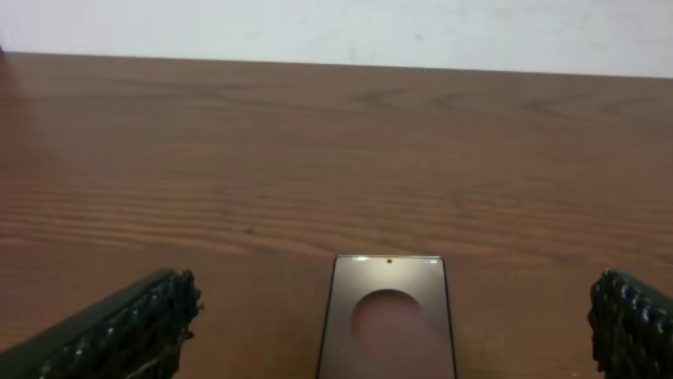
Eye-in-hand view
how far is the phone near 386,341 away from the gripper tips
Around 19.1 cm.

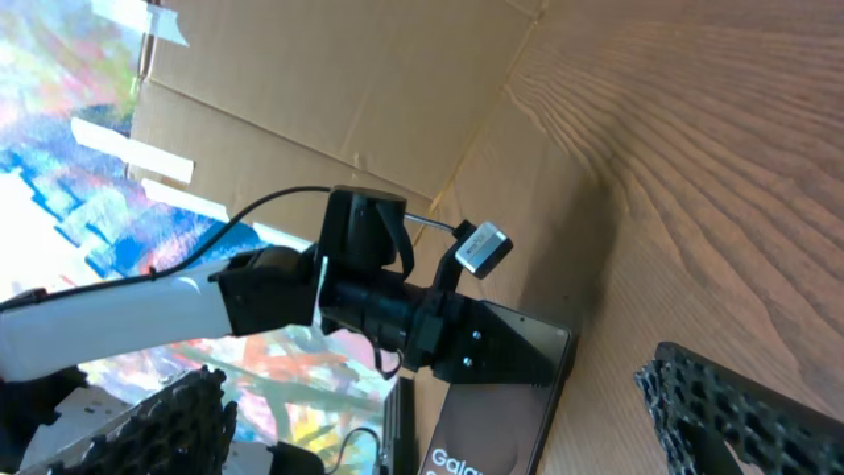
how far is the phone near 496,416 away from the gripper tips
Around 27.3 cm.

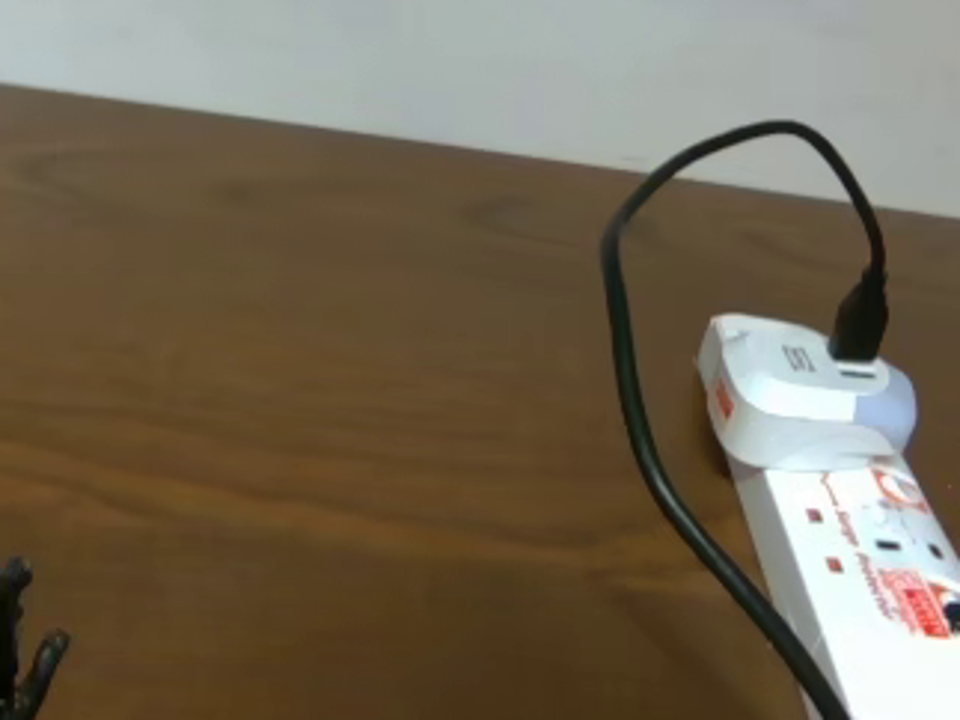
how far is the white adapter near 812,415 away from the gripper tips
Around 26.7 cm.

